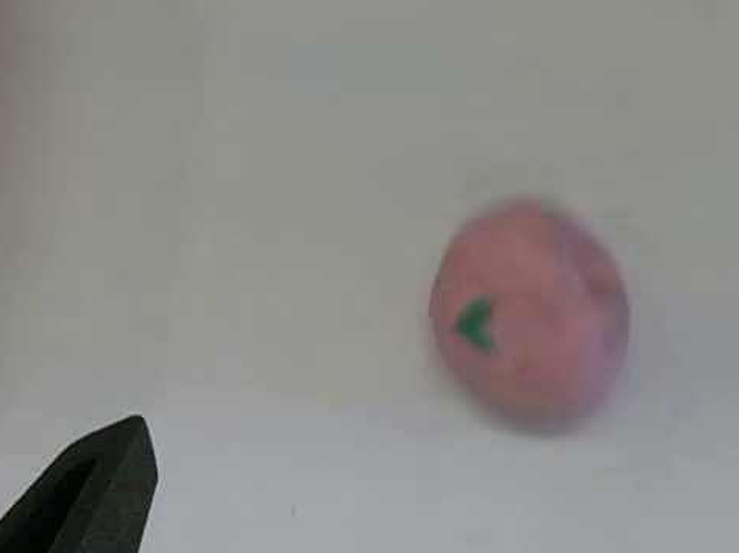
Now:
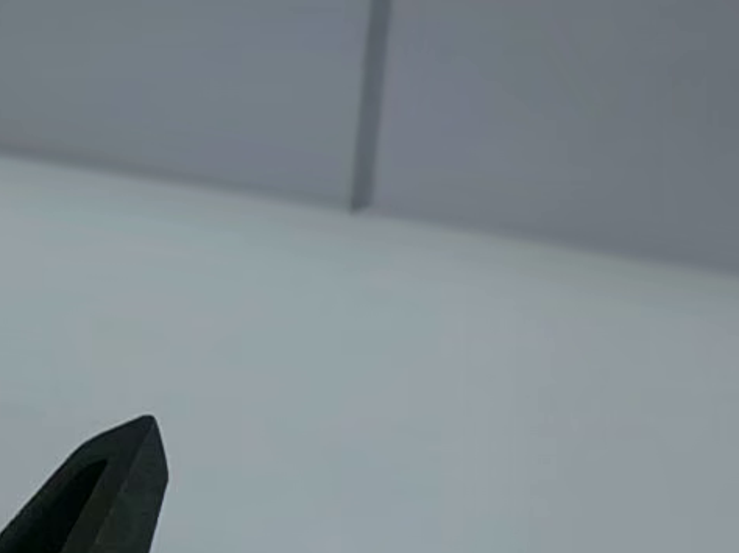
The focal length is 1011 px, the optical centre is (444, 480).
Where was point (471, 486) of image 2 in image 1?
out of view
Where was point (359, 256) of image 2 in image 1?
out of view
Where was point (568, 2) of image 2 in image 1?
out of view
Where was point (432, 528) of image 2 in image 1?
out of view
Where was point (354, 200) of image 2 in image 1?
out of view
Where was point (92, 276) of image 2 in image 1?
out of view
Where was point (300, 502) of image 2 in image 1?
out of view
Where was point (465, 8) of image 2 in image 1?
out of view
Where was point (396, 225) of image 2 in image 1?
out of view
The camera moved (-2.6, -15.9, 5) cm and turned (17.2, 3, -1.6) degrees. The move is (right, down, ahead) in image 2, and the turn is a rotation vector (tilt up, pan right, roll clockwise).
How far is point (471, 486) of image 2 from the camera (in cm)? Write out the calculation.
Same point in image 1: out of view, so can't triangulate
Depth ≈ 48.3 cm
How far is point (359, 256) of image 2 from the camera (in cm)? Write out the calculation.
Same point in image 1: out of view, so can't triangulate
Depth ≈ 56.5 cm
